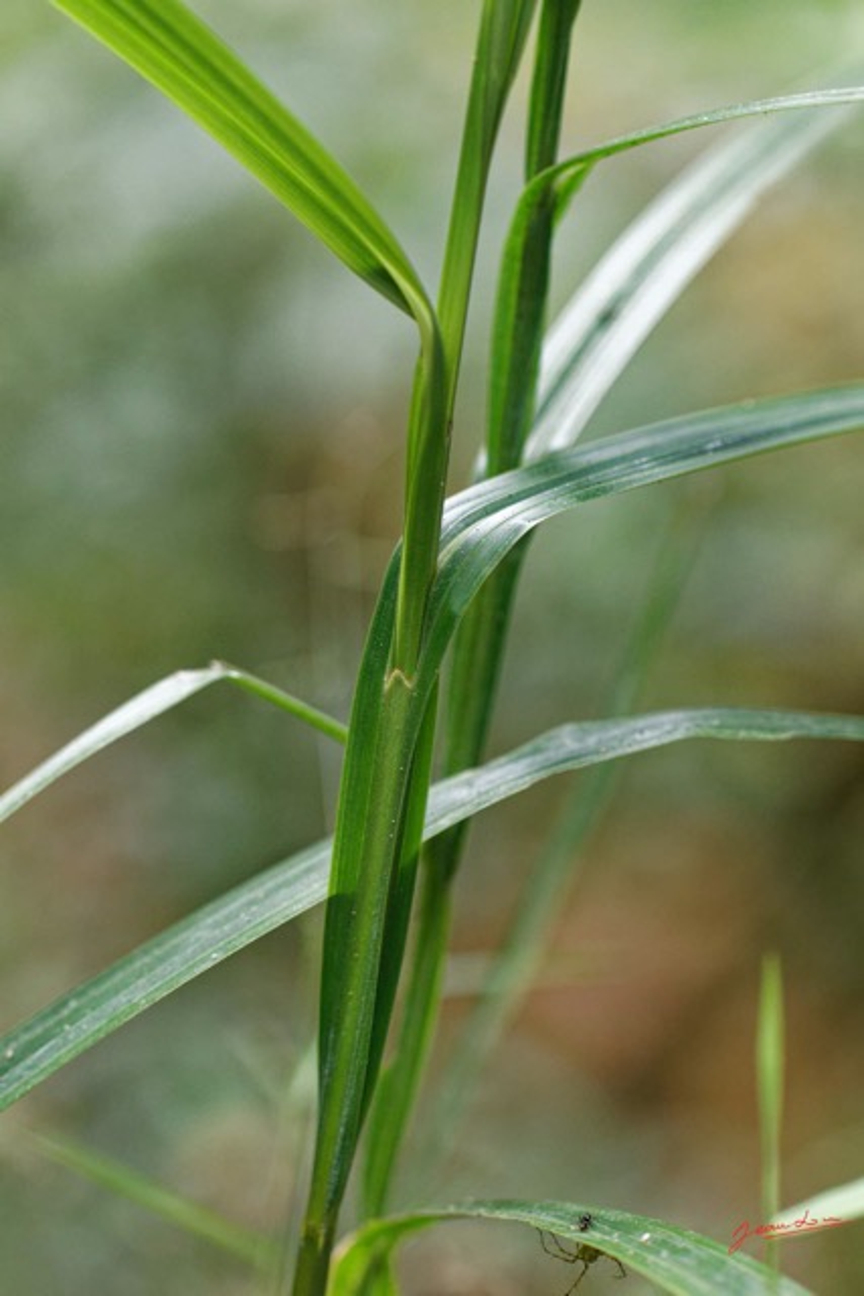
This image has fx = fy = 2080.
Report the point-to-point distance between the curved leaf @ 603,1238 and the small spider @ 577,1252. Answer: About 5.2 cm
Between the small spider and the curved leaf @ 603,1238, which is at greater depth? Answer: The small spider
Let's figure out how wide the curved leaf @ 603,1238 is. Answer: About 0.8 cm
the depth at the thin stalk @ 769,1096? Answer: About 28.7 cm
